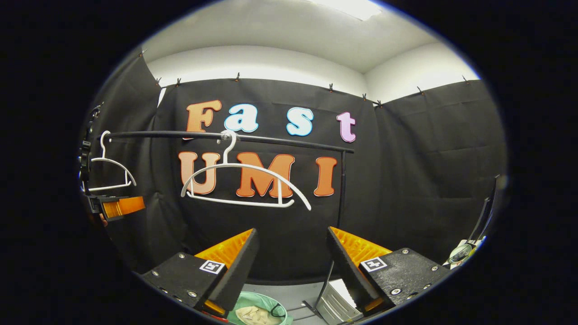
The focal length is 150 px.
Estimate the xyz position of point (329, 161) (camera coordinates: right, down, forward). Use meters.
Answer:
(0.290, -0.038, 1.032)

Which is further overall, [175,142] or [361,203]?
[361,203]

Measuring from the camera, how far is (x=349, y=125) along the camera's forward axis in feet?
3.529

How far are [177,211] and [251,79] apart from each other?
4.312ft

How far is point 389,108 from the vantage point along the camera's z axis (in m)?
1.057

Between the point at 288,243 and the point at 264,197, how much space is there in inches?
17.67

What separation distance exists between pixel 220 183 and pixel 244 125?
469 mm

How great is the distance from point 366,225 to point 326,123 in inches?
41.32

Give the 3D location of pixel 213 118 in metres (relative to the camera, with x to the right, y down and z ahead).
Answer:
(-0.539, -0.382, 0.872)

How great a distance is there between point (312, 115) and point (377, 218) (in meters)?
1.152

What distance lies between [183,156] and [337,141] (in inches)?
44.66

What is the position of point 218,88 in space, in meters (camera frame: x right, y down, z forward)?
(-0.558, -0.688, 0.882)

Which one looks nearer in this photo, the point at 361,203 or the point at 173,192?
the point at 173,192

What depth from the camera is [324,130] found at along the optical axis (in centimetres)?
102.4

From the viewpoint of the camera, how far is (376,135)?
113.7 cm

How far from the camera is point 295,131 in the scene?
97.6 centimetres

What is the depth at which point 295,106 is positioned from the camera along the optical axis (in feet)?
3.263

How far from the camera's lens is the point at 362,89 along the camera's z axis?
1.598 meters

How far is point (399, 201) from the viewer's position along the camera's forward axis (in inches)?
35.28

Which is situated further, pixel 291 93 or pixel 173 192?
pixel 291 93

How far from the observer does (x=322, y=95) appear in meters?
1.063
